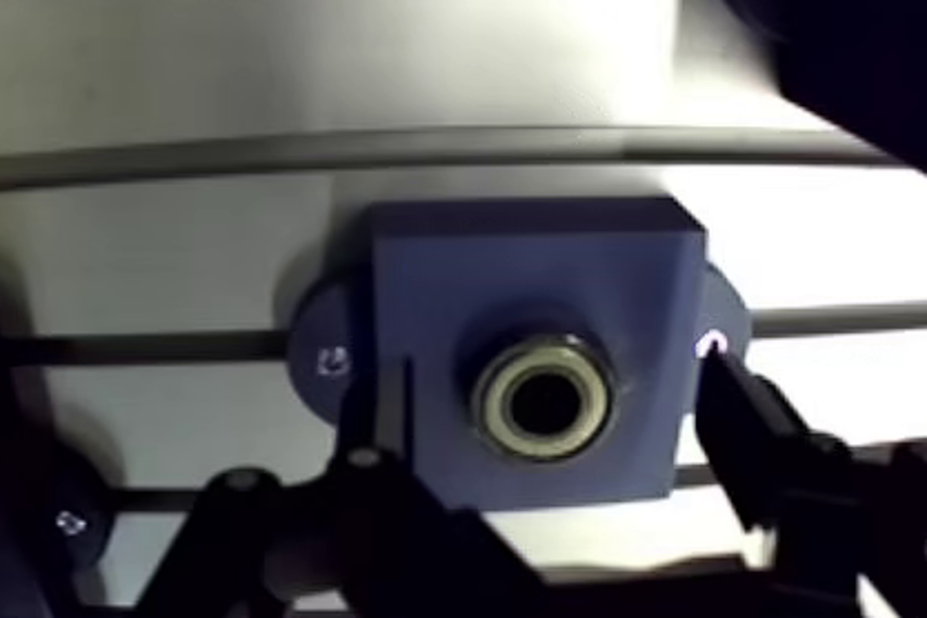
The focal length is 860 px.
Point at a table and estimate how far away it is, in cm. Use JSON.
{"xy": [141, 203], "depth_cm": 20.0}
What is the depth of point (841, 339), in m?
0.224
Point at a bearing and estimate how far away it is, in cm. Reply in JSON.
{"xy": [536, 396], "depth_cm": 19.6}
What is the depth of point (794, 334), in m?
0.225
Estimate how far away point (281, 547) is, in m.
0.121
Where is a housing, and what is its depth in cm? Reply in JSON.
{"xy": [430, 292], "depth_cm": 18.6}
